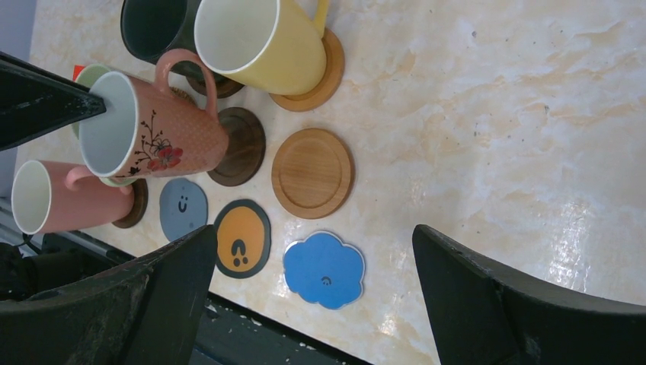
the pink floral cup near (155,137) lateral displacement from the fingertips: Left by 12.1 centimetres.
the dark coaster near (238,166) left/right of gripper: Left.
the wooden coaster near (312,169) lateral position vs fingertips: Left by 0.6 centimetres.
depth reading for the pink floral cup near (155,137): 24.5 centimetres.
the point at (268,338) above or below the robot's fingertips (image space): Below.
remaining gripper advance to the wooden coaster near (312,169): 14.3 centimetres.
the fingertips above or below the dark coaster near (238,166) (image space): Below.
